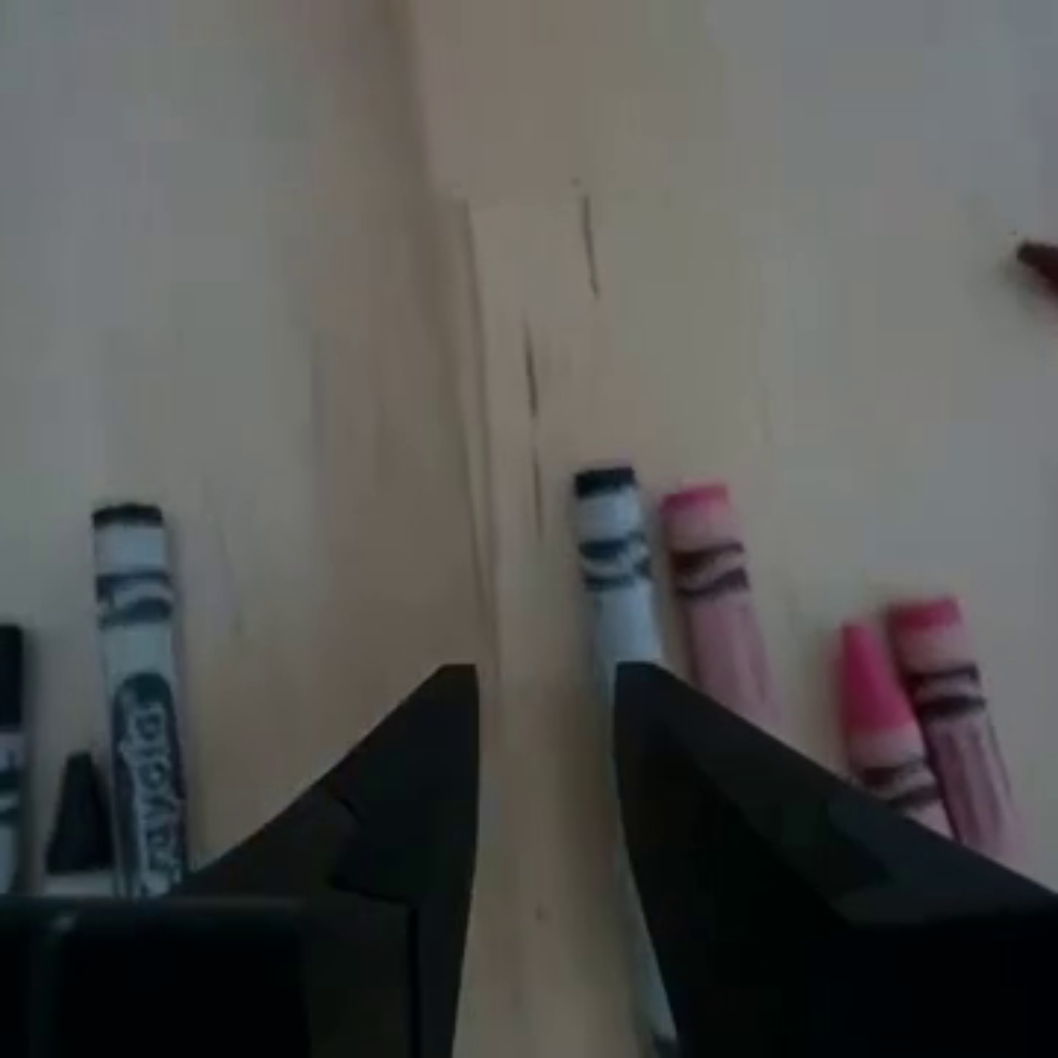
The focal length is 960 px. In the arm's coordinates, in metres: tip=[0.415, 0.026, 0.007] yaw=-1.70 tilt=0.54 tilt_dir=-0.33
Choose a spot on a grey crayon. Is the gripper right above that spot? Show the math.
Grey crayon: pixel (621, 574)
Going straight down, the gripper lands at: (531, 696)
Gap right in the picture ≈ 0.011 m
Gap up in the picture ≈ 0.016 m
Picture right, in the arm's axes = (cos(yaw), sin(yaw)) = (cos(-1.70), sin(-1.70)) = (-0.129, -0.992)
Picture up, in the arm's axes = (-sin(yaw), cos(yaw)) = (0.992, -0.129)
Move = gap right × picture right + gap up × picture up = 0.011 × (-0.129, -0.992) + 0.016 × (0.992, -0.129) = (0.014, -0.013) m
Goal = tip + move = (0.415, 0.026) + (0.014, -0.013) = (0.429, 0.013) m
Length of the move = √(0.014² + (-0.013)²) = 0.019 m
Lined up (within 0.02 m)? 0.019 < 0.02, so yes
